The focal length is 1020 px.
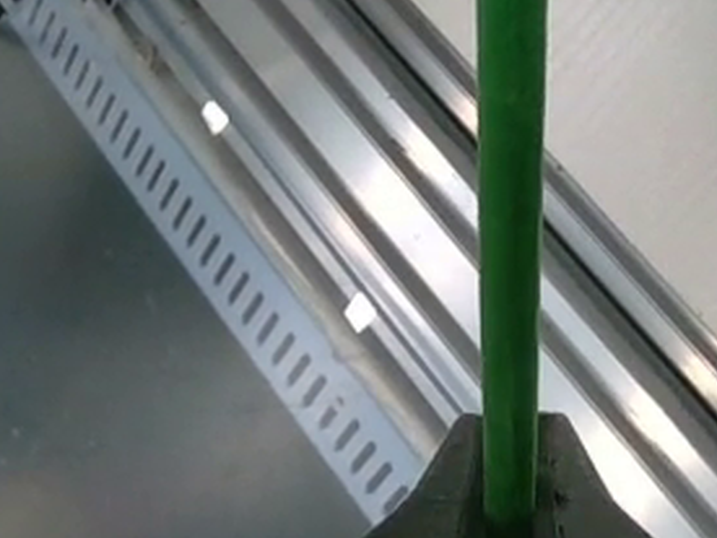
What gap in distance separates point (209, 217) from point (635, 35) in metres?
0.204

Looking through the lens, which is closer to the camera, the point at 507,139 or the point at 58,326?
the point at 507,139

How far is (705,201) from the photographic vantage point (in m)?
0.293

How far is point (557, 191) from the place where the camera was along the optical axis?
329 mm

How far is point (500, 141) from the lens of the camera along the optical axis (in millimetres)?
89

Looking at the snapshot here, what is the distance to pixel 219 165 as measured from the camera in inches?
17.00

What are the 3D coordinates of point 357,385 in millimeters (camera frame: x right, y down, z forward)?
(1, 45, 394)

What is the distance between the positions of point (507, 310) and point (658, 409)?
0.234 m

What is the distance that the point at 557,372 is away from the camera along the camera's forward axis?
33.6 cm

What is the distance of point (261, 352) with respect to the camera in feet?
1.403

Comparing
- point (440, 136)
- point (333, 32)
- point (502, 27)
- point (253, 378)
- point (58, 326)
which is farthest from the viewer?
point (58, 326)

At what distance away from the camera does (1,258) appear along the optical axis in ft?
1.790

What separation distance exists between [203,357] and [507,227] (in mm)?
372

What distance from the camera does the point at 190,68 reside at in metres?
0.436

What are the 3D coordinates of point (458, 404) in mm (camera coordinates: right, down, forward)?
(36, 48, 364)

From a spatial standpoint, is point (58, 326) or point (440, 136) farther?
point (58, 326)

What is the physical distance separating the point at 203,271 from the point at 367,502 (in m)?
0.121

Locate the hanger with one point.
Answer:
[513, 50]
